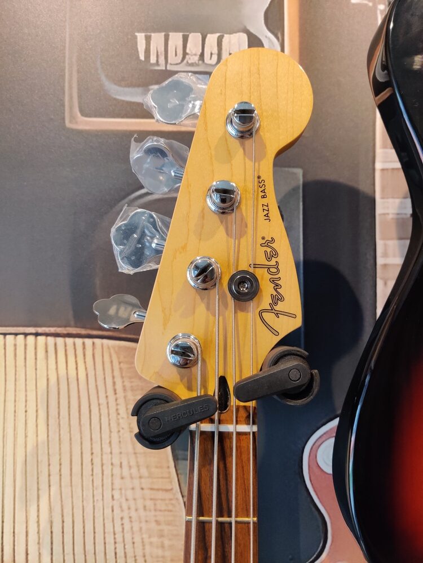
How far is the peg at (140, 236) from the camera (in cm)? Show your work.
Opposite edges: (132, 207), (132, 274)
True size ≈ 4.2 cm
Size in the image = 274 − 207 = 67 px
Focal length ≈ 440 px
Distance from the camera = focal length × true size / size in the image = 440 × 4.2 / 67 = 27.6 cm
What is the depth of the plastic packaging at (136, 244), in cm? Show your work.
Opposite edges: (132, 207), (132, 274)
True size ≈ 4.2 cm
Size in the image = 274 − 207 = 67 px
Distance from the camera = focal length × true size / size in the image = 440 × 4.2 / 67 = 27.6 cm
